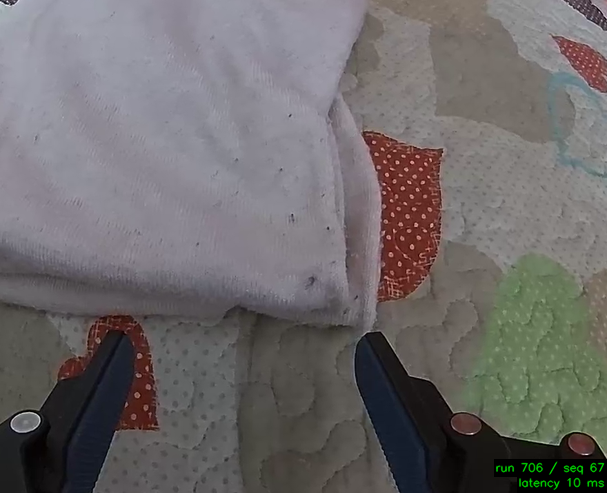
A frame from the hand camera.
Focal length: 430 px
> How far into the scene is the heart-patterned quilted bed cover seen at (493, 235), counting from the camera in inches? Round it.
The camera is 7 in from the heart-patterned quilted bed cover seen at (493, 235).
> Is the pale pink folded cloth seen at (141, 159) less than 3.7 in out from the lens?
No
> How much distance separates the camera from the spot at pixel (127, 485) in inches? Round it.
5 in, roughly.
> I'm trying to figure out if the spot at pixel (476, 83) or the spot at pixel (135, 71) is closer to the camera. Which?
The spot at pixel (135, 71) is closer.
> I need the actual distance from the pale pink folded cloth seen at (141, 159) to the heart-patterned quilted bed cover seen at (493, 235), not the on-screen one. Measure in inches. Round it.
About 6 in, straight-line.
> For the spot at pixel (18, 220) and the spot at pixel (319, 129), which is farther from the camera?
The more distant is the spot at pixel (319, 129).
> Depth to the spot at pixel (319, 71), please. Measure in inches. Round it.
It's about 6 in away.
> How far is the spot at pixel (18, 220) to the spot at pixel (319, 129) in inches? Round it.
Somewhere around 4 in.
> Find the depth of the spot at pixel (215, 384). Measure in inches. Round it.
The camera is 6 in from the spot at pixel (215, 384).
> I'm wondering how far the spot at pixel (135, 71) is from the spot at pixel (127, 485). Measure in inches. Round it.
Estimated: 6 in.
